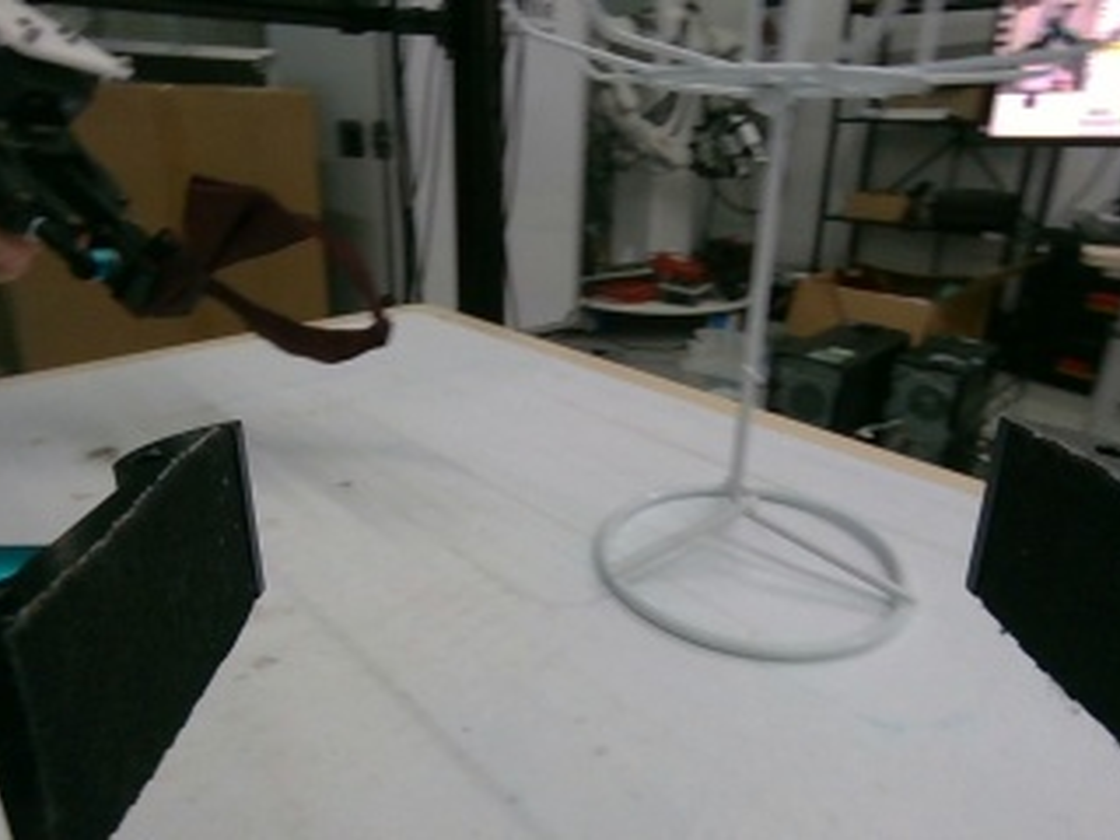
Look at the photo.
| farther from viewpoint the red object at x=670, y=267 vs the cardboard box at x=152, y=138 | red object |
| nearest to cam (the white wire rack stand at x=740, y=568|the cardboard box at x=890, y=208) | white wire rack stand |
